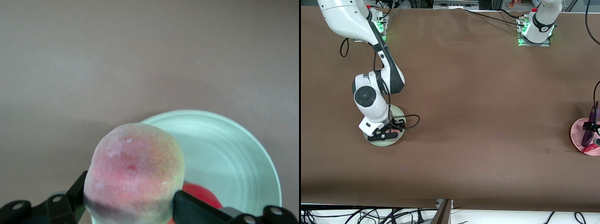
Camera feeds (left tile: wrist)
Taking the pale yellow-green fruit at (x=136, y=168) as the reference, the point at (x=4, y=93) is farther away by 118mm.
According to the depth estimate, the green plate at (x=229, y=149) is 232mm from the camera.
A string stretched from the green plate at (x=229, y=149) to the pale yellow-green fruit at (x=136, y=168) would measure 164mm.
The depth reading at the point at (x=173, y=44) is 236mm.
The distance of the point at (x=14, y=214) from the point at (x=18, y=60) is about 206mm.
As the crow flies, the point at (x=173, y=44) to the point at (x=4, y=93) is 227mm.
